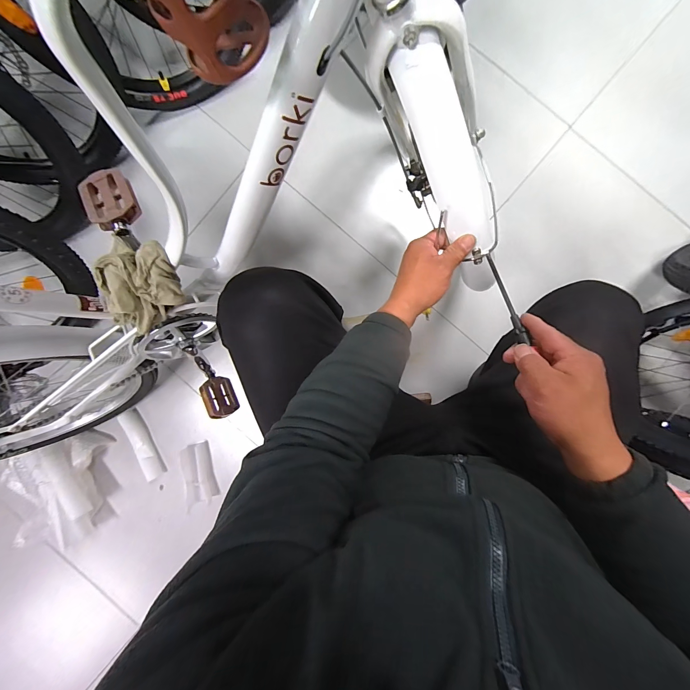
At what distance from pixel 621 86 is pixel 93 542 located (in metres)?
1.85

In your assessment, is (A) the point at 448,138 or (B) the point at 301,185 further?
(B) the point at 301,185

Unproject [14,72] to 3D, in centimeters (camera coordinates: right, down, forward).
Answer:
(-65.7, -54.2, 62.0)

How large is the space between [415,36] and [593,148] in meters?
0.80

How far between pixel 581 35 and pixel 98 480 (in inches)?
68.96

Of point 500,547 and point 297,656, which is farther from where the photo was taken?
point 500,547

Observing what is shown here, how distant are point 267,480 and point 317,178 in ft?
2.52

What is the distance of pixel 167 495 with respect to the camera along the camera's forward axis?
85.6 cm

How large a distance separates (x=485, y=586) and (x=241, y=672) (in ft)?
0.57

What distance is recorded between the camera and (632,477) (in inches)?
11.00

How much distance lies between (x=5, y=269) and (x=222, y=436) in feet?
1.98

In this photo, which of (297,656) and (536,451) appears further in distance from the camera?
(536,451)

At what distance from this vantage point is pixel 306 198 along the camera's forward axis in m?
0.82

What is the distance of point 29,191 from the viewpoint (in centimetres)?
75.0

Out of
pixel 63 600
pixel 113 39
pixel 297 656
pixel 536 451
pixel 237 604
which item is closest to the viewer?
pixel 297 656

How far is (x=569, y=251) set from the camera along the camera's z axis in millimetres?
826

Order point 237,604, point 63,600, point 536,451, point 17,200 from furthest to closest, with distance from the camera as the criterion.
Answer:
point 63,600 > point 17,200 > point 536,451 > point 237,604

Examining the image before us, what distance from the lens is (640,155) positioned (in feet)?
2.71

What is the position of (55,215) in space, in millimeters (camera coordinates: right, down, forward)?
(-690, -309, 744)

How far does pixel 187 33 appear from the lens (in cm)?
22.1

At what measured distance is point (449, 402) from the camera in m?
0.48

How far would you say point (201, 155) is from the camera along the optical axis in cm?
87.0

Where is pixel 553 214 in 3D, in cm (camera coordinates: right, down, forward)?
(54.8, -34.4, 82.3)
